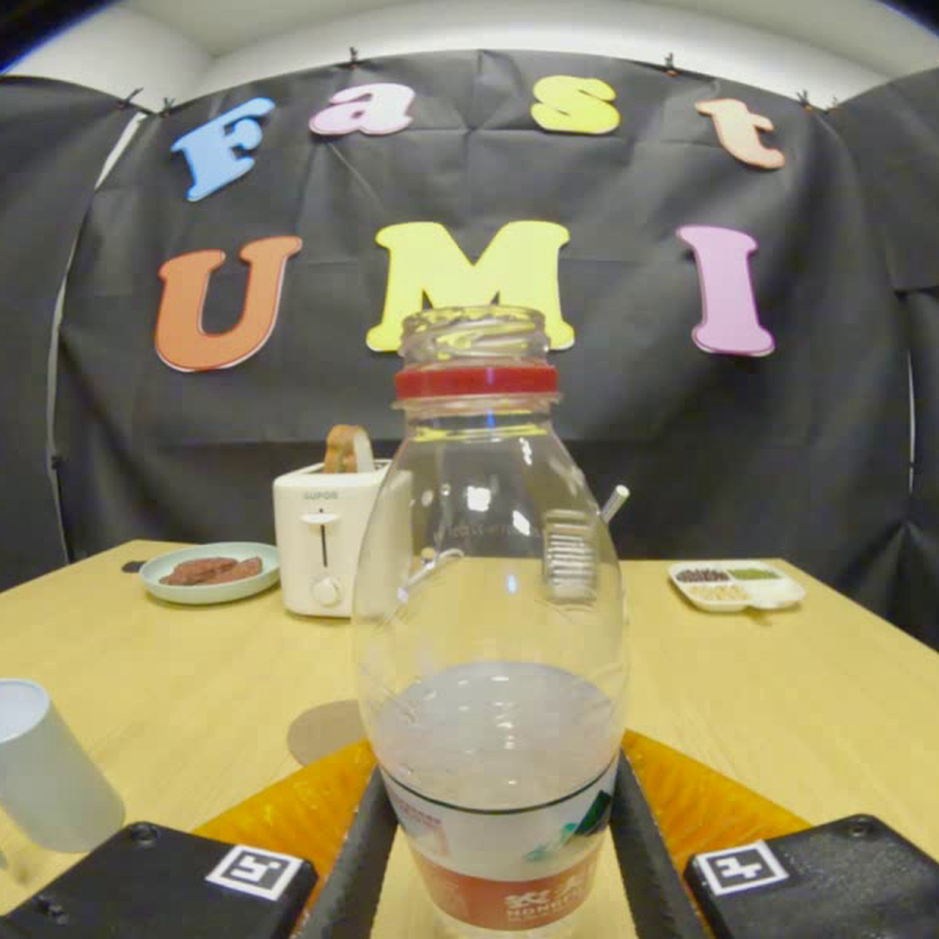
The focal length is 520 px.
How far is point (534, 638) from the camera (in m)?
0.089
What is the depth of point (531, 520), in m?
0.090
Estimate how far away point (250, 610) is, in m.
0.523
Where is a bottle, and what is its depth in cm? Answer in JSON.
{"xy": [487, 595], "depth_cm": 8.8}
